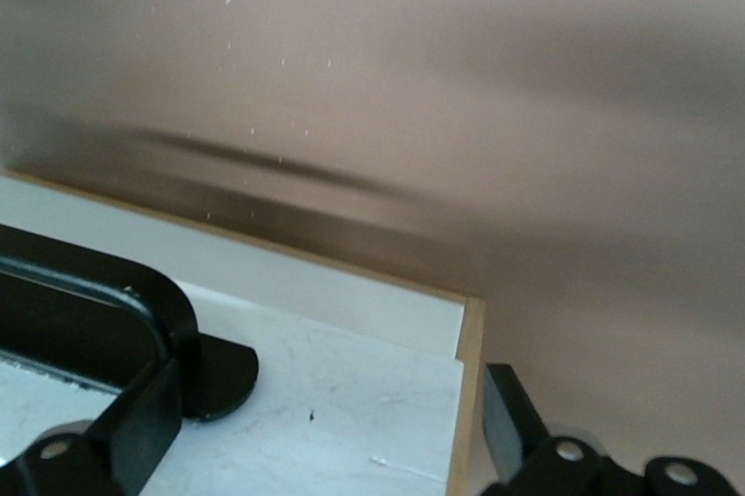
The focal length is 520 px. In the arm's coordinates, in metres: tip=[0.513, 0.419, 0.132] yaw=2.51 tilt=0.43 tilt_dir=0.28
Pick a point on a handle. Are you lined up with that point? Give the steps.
Handle: pixel (63, 279)
Spot straight below the gripper: (415, 193)
Offset right in the picture ~ -0.080 m
Offset up in the picture ~ 0.035 m (as if seen from straight overhead; perspective puts the point's pixel below the landing spot)
Picture right, in the arm's axes = (cos(yaw), sin(yaw)) = (cos(2.51), sin(2.51)) = (-0.807, 0.590)
Picture up, in the arm's axes = (-sin(yaw), cos(yaw)) = (-0.590, -0.807)
Move = offset right * picture right + offset up * picture up = -0.080 * (-0.807, 0.590) + 0.035 * (-0.590, -0.807) = (0.044, -0.075) m
Target = tip + move = (0.513, 0.419) + (0.044, -0.075) = (0.557, 0.344) m
Length of the move = sqrt(0.044**2 + (-0.075)**2) = 0.087 m
Lined up (within 0.02 m)? 0.087 >= 0.02, so no
